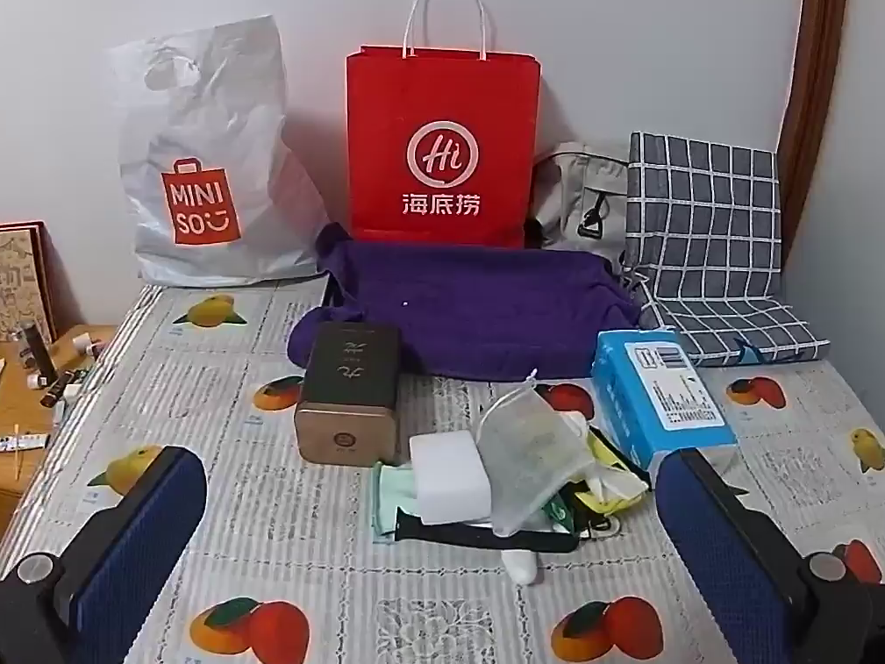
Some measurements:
For the white block at <453, 486> versus the purple towel at <473, 311> in the camera frame, the vertical direction is down.
Left/right direction to push the purple towel at <473, 311> to the blue tissue pack: right.
Carrying the white block at <453, 486> to the blue tissue pack means a horizontal move to the right in the frame.
